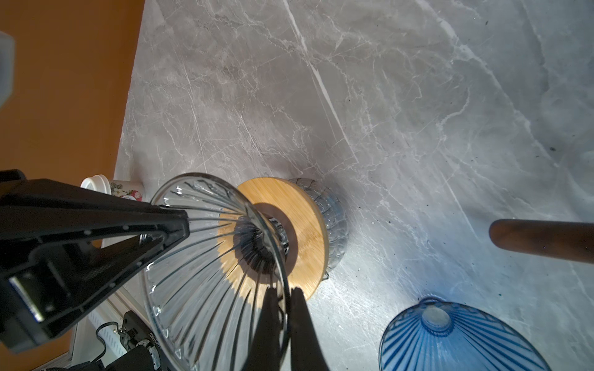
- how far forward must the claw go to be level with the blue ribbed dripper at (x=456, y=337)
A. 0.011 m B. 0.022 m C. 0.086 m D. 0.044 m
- D.
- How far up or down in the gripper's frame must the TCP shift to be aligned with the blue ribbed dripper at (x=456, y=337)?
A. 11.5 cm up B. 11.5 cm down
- B.
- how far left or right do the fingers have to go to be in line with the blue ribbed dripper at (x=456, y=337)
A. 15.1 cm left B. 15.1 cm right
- B.
